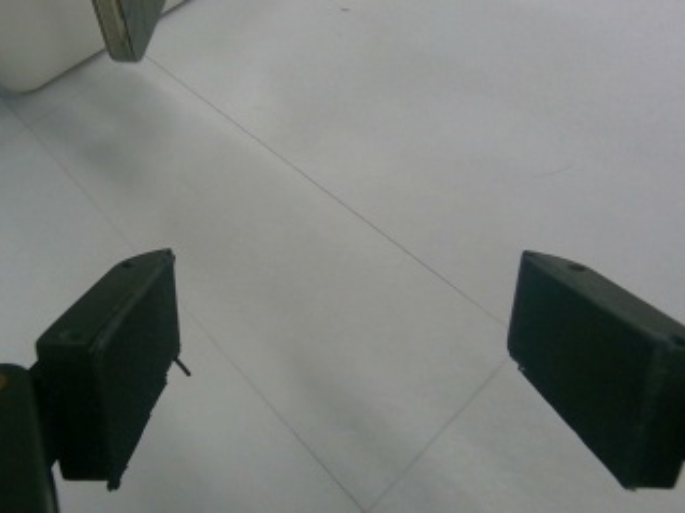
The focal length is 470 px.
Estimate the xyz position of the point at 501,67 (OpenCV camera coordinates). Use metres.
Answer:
(0.092, -0.110, 0.279)

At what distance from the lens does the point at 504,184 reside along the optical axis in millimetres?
237

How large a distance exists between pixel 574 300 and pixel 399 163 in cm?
17.4

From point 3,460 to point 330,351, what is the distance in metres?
0.156

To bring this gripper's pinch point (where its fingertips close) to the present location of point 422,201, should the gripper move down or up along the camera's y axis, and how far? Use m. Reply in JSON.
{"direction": "up", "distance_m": 0.034}

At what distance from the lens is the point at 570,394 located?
0.087 metres

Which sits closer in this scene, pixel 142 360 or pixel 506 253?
pixel 142 360

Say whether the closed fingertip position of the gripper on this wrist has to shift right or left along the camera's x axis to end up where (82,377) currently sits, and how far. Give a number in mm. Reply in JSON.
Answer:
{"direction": "left", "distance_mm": 36}

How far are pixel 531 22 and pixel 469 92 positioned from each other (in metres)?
0.073

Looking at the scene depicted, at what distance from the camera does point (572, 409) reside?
0.284 ft

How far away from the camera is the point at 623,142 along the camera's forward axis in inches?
9.66

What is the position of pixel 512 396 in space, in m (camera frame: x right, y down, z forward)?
(0.066, 0.055, 0.187)

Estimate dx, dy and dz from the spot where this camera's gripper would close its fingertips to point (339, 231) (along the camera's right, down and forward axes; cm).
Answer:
(-0.1, -1.9, 11.8)

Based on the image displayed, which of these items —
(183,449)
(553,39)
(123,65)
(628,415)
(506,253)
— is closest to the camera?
(628,415)

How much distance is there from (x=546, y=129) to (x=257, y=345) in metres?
0.186

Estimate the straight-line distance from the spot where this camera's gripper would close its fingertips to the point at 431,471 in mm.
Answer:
102

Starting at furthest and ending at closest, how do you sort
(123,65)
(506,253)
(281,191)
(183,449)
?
(123,65) > (281,191) > (506,253) > (183,449)

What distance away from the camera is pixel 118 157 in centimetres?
26.7

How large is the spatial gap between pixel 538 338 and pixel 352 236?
141 mm

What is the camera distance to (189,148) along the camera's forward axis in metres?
0.267

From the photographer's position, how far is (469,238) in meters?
0.224

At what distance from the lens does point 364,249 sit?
0.225 meters

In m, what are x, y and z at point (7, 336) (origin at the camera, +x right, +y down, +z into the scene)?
(-0.165, 0.040, 0.214)

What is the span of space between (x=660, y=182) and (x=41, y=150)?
1.125 ft

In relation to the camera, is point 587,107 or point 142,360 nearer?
point 142,360

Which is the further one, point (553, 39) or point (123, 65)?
point (123, 65)

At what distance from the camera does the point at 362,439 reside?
18.3 cm
